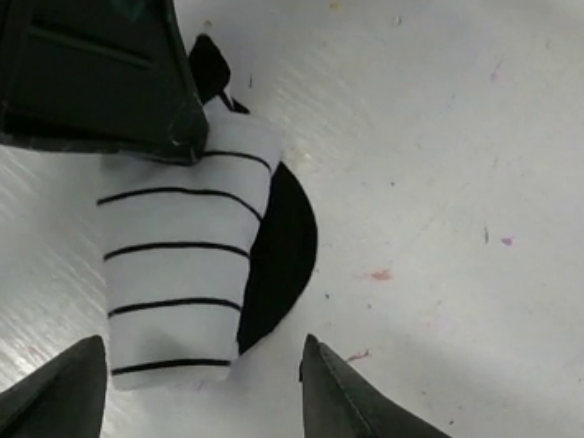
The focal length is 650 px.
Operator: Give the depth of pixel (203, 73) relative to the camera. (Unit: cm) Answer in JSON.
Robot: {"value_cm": 19.5}
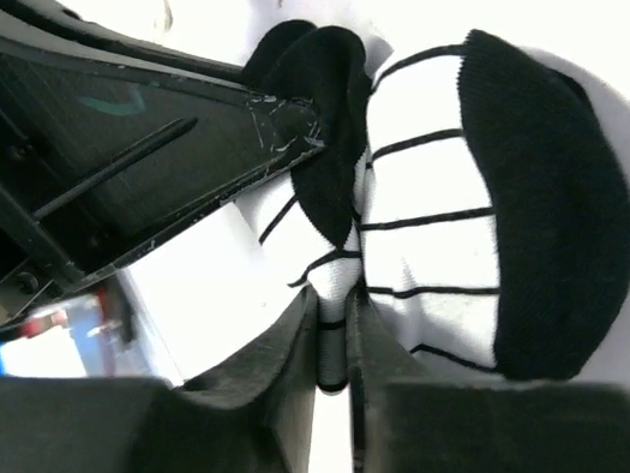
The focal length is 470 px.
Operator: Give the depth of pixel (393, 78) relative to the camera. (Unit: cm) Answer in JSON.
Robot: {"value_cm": 10.7}
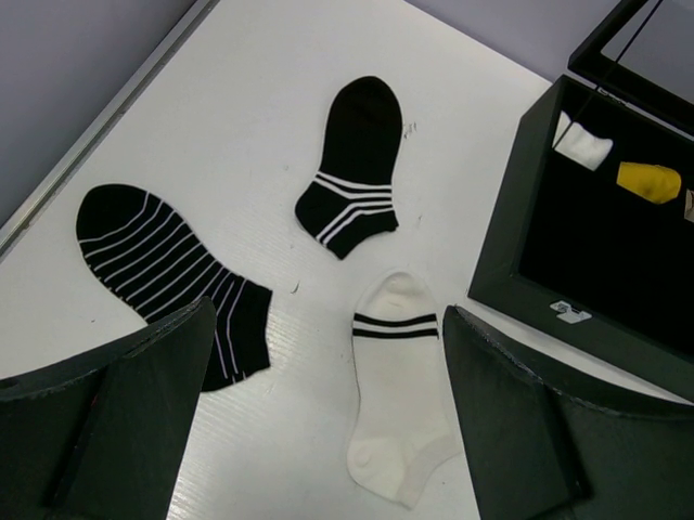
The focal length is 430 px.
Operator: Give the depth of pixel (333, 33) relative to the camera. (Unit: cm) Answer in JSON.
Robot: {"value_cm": 48.0}
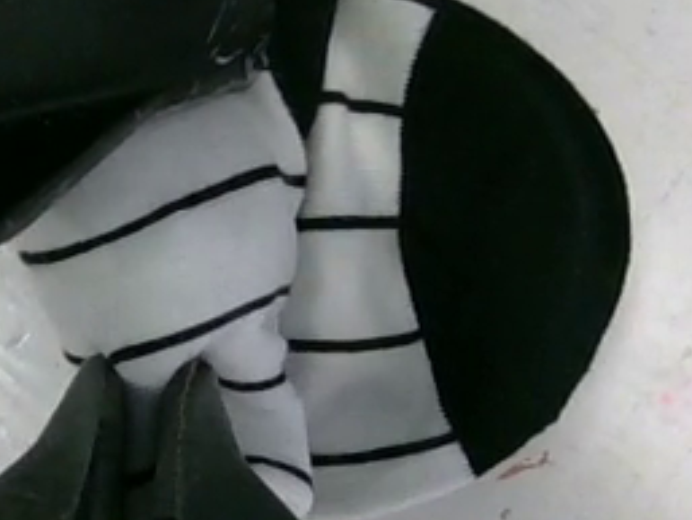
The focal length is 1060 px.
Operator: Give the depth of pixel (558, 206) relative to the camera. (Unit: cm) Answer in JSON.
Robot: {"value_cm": 15.5}
